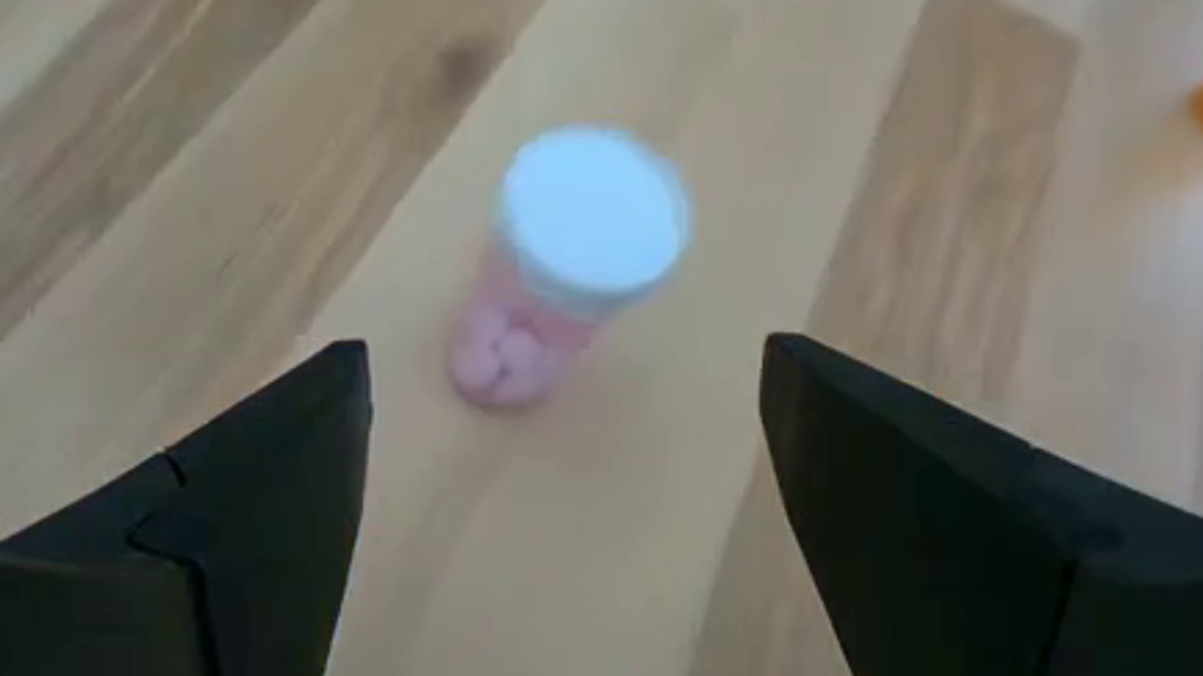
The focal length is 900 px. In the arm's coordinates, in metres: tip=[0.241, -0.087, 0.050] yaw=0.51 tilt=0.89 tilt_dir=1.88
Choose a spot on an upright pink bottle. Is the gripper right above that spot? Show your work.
Upright pink bottle: at (555, 270)
Going straight down, the gripper lands at: (460, 493)
Error right in the picture ≈ 0.000 m
Error up in the picture ≈ 0.016 m
Picture right, in the arm's axes = (cos(yaw), sin(yaw)) = (cos(0.51), sin(0.51)) = (0.873, 0.488)
Picture up, in the arm's axes = (-sin(yaw), cos(yaw)) = (-0.488, 0.873)
Move = error right × picture right + error up × picture up = 0.000 × (0.873, 0.488) + 0.016 × (-0.488, 0.873) = (-0.008, 0.014) m
Goal = tip + move = (0.241, -0.087) + (-0.008, 0.014) = (0.233, -0.073) m
Length of the move = √((-0.008)² + 0.014²) = 0.016 m
Lined up (within 0.02 m)? 0.016 < 0.02, so yes
